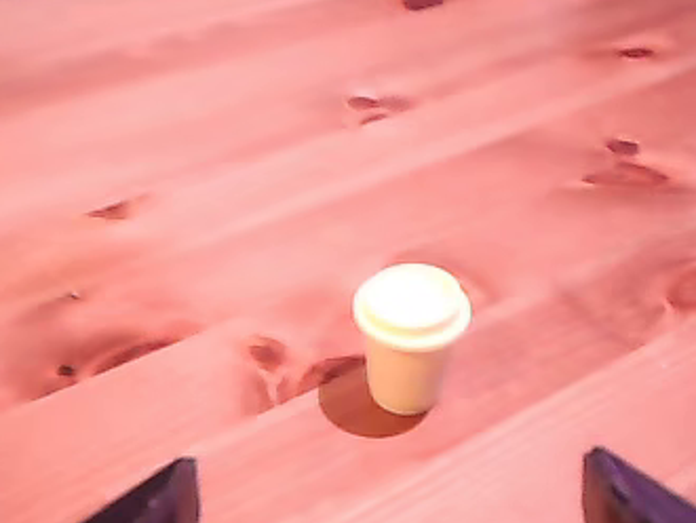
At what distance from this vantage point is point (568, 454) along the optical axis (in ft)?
1.005

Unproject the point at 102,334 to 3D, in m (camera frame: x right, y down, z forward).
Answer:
(-0.088, 0.026, 0.342)

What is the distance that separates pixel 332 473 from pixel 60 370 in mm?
102

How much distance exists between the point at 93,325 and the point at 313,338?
3.13 inches

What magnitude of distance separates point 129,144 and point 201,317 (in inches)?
4.99

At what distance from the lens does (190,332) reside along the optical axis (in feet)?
1.133

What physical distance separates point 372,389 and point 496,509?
5.8 cm

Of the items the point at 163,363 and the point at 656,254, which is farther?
the point at 656,254

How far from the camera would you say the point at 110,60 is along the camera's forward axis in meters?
0.507

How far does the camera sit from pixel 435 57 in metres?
0.522

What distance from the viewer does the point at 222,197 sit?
1.352 feet

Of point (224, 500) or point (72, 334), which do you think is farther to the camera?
point (72, 334)

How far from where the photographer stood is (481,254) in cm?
38.8

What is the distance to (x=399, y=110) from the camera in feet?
1.560

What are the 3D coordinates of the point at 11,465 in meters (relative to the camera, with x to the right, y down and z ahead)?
(-0.104, 0.063, 0.295)

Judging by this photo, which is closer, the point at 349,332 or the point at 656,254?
the point at 349,332

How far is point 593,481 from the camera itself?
0.123 m

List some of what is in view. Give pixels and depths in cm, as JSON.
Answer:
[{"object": "coffee capsule", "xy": [412, 336], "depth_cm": 29.2}]
